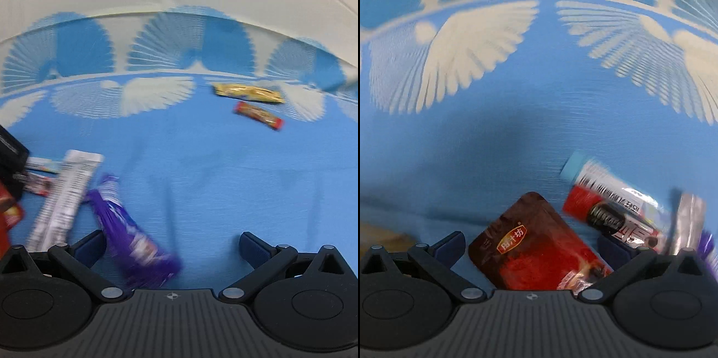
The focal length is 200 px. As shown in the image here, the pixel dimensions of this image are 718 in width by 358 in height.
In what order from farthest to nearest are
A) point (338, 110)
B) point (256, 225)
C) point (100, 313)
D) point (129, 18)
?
point (338, 110)
point (129, 18)
point (256, 225)
point (100, 313)

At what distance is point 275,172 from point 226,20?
1.120 ft

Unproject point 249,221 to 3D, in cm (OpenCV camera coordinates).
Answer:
(5.6, 3.3, 15.5)

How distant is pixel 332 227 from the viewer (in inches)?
5.91

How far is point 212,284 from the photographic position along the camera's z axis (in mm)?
121

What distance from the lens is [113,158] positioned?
200 millimetres

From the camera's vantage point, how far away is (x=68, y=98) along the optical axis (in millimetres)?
302

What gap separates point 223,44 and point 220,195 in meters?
0.34

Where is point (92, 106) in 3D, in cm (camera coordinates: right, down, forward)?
(-12.9, -11.0, 27.8)

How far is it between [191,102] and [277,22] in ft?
1.04

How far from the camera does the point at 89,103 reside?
286 millimetres

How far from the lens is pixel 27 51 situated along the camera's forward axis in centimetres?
27.5

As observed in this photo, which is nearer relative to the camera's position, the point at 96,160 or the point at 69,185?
the point at 69,185

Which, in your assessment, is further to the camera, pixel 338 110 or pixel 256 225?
pixel 338 110

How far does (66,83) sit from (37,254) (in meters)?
0.37

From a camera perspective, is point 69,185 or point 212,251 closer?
point 212,251

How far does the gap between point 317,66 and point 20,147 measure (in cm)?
60.9

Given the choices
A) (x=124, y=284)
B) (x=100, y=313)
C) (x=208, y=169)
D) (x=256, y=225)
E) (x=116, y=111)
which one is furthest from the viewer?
(x=116, y=111)

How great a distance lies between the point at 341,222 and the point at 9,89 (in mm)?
603

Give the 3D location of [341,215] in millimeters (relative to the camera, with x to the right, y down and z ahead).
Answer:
(166, 36, 159)

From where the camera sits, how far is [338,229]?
148 mm

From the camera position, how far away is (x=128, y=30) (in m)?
0.31

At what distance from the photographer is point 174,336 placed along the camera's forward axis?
0.127 feet
